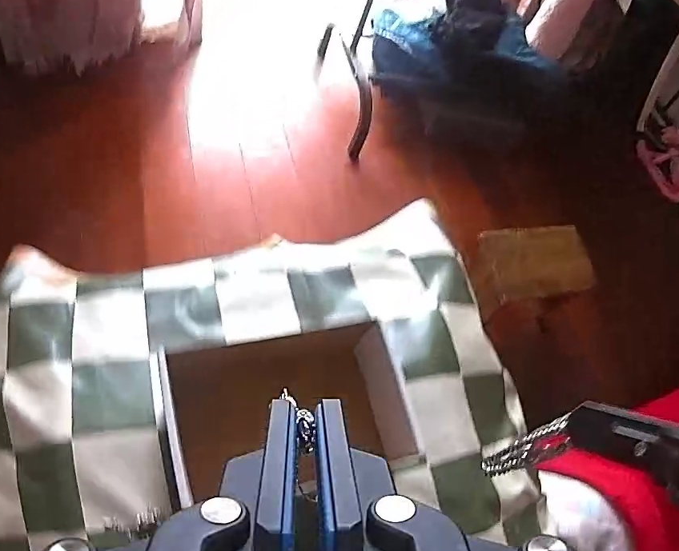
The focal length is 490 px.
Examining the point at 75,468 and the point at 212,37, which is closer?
the point at 75,468

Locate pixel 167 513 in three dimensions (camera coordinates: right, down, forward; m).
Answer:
(-0.135, 0.191, 0.344)

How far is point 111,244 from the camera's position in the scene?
954 millimetres

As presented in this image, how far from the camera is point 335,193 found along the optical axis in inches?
45.77

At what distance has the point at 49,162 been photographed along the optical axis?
3.290 ft

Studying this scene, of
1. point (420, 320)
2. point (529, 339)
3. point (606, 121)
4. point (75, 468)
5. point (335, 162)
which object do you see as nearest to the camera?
point (75, 468)

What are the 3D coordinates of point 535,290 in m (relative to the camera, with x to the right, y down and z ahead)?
(0.384, 0.028, 0.909)

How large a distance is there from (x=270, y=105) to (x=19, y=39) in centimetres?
72.5

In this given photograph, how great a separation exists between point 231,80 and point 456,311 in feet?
3.367

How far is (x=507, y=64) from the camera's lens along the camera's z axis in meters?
1.208

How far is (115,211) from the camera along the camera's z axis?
99.1 cm

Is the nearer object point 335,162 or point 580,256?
point 580,256

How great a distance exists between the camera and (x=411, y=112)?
1381mm

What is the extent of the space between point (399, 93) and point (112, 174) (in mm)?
771

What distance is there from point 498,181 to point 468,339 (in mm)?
942

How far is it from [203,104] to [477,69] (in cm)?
74.1

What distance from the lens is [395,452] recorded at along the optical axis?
389 millimetres

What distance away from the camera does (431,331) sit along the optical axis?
502 millimetres

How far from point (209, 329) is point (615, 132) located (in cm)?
186.7

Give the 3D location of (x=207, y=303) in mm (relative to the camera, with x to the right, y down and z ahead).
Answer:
(-132, 28, 480)

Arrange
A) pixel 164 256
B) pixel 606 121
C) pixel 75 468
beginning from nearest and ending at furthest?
pixel 75 468
pixel 164 256
pixel 606 121

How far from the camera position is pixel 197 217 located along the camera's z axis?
1.035 m
